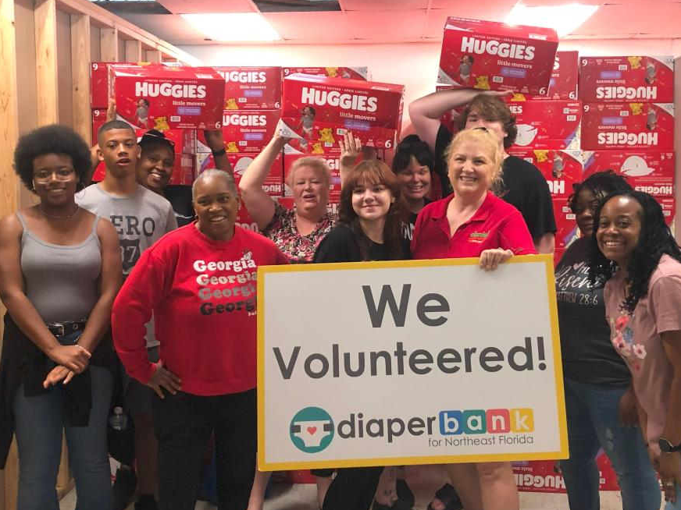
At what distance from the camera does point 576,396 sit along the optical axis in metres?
2.17

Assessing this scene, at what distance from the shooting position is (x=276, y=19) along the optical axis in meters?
6.07

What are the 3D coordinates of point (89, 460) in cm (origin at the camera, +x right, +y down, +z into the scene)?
(-84, 69, 221)

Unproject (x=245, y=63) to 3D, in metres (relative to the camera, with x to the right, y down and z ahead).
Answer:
(-1.10, -2.24, 7.28)

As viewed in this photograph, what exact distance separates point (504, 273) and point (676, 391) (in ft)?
1.74

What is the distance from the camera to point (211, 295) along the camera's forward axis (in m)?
1.94

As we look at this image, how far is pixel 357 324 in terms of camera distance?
1807 mm

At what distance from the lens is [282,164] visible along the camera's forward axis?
314cm

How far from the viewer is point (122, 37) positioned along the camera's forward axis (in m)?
3.65

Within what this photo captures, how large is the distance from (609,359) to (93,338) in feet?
5.62

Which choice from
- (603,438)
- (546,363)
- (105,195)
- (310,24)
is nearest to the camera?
(546,363)

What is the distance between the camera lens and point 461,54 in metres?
2.52

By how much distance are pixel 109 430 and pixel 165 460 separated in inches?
23.3

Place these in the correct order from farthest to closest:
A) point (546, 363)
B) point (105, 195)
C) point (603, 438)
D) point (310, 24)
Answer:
point (310, 24) → point (105, 195) → point (603, 438) → point (546, 363)

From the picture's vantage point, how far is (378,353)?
71.0 inches

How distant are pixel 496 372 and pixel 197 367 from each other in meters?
0.91

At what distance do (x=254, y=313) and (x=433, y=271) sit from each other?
0.58 meters

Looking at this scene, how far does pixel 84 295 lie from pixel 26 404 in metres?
0.39

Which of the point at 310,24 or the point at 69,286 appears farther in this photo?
the point at 310,24

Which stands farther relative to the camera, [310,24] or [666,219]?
[310,24]

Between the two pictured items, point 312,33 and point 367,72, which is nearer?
point 367,72

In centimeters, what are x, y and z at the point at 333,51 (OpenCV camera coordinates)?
(-7, -241, 729)

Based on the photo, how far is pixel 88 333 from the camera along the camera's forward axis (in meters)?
2.12
